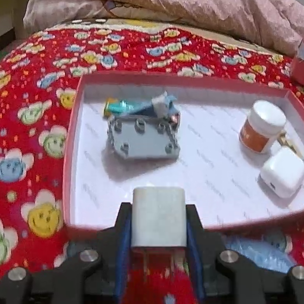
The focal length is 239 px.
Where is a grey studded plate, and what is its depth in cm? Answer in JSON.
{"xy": [144, 143], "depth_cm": 21.5}
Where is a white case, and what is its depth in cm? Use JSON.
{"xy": [284, 173], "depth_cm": 20.5}
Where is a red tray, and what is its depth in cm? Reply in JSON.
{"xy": [70, 156], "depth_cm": 18.0}
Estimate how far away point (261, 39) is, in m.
0.677
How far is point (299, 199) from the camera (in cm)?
21.3
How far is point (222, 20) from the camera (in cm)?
64.4
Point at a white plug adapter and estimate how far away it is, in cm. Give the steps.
Pixel: (159, 209)
Edge pixels: (131, 216), (186, 216)
Apparent span = 186 - 131 = 55 px
Actual span ≈ 2.4 cm
Distance from the camera = focal length × actual span / apparent span = 239 × 2.4 / 55 = 10.4 cm
